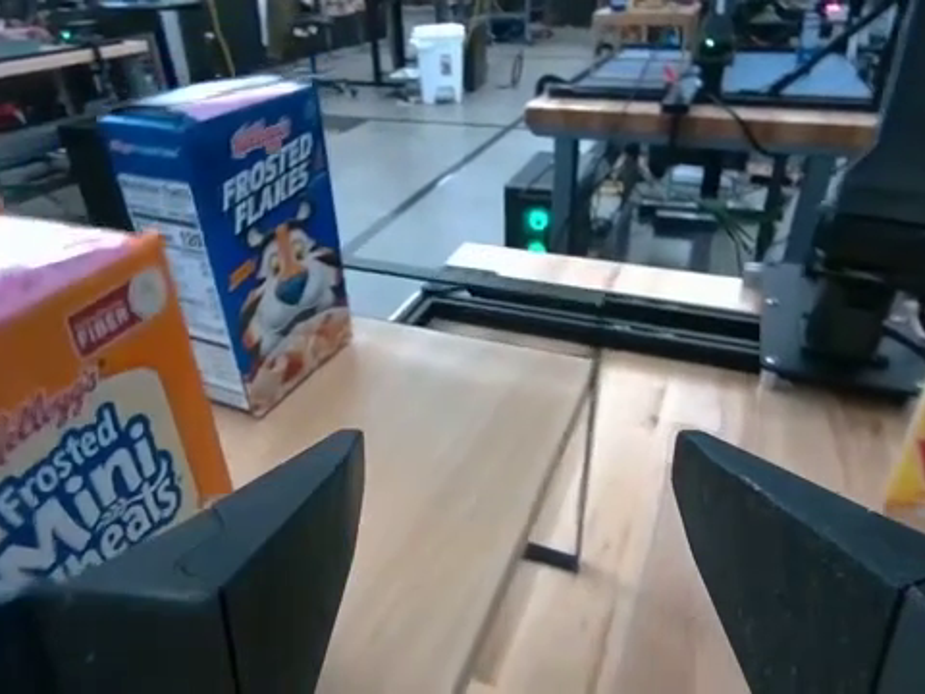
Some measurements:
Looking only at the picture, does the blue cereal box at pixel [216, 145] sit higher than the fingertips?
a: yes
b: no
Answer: a: yes
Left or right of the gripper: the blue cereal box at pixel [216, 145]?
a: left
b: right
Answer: a: left
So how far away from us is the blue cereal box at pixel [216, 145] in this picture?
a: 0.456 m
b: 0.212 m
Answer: b: 0.212 m
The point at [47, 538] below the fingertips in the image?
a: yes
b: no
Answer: a: yes
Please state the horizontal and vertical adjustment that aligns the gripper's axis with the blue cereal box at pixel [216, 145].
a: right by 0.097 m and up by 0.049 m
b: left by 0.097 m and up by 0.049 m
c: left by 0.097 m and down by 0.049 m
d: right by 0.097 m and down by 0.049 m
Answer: b: left by 0.097 m and up by 0.049 m
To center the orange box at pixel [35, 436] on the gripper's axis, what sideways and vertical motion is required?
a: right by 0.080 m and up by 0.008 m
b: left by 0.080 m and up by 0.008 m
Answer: b: left by 0.080 m and up by 0.008 m
